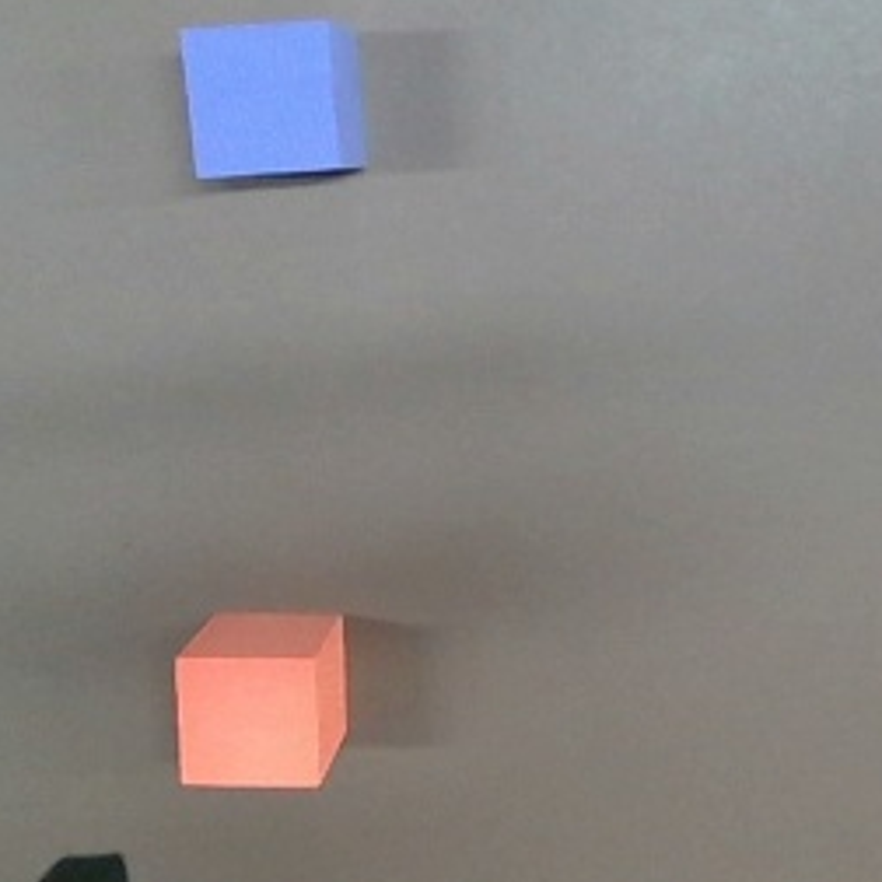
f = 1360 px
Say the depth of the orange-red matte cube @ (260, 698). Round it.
Roughly 59cm.
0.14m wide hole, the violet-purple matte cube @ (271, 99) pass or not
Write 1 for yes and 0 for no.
1
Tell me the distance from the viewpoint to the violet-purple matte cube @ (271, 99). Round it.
Around 54cm.
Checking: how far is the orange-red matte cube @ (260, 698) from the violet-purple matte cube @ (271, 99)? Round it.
That's roughly 26cm.
